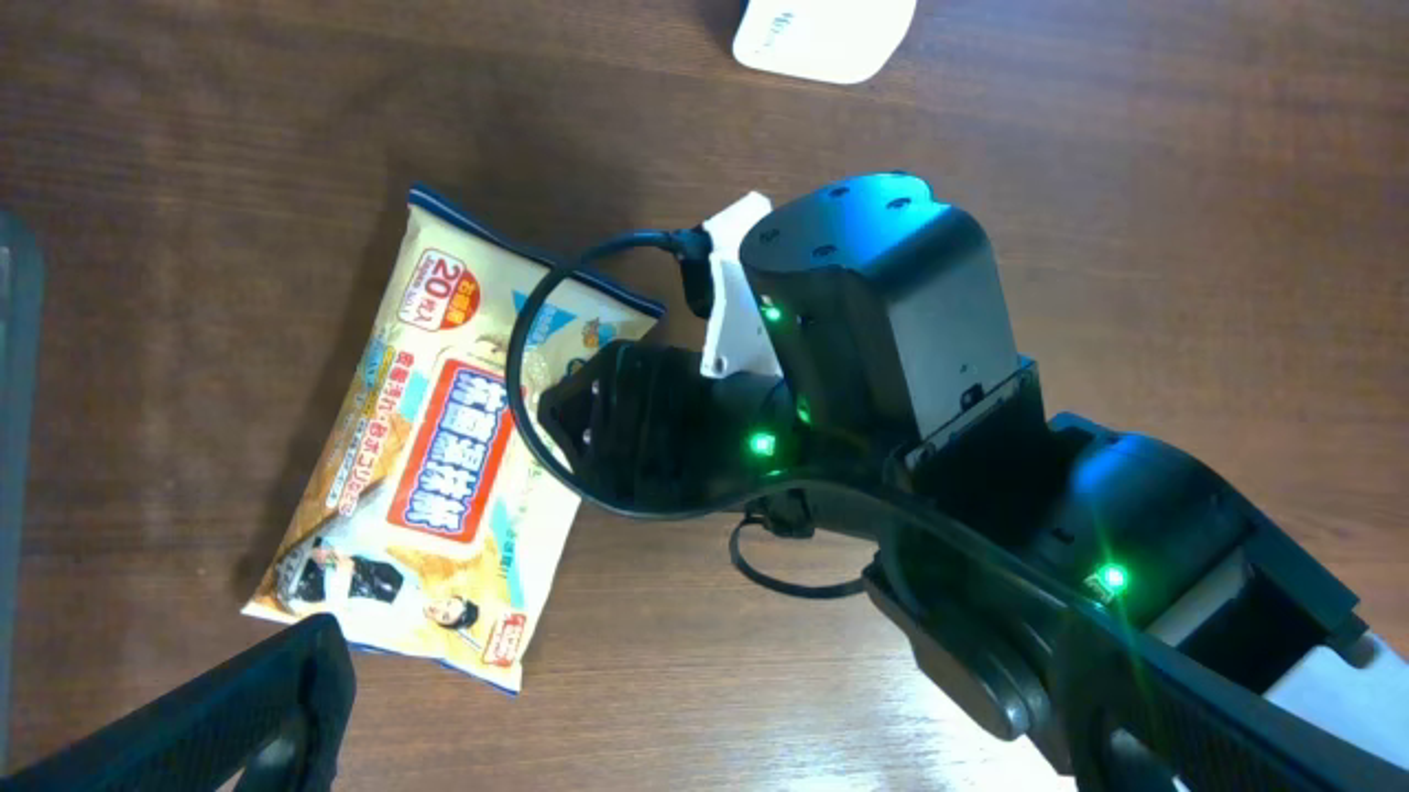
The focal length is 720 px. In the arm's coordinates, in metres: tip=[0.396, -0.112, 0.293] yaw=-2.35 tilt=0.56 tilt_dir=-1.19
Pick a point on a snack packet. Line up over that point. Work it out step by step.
Snack packet: pixel (432, 518)
Where the gripper would land: (566, 485)
Error right in the picture ≈ -0.065 m
Error up in the picture ≈ -0.014 m
Picture right, in the arm's axes = (cos(yaw), sin(yaw)) = (cos(-2.35), sin(-2.35)) = (-0.703, -0.711)
Picture up, in the arm's axes = (-sin(yaw), cos(yaw)) = (0.711, -0.703)
Move = error right × picture right + error up × picture up = -0.065 × (-0.703, -0.711) + (-0.014) × (0.711, -0.703) = (0.036, 0.056) m
Goal = tip + move = (0.396, -0.112) + (0.036, 0.056) = (0.432, -0.056) m
Distance to move = √(0.036² + 0.056²) = 0.067 m
Lined up before the move (within 0.02 m)? 0.067 ≥ 0.02, so no
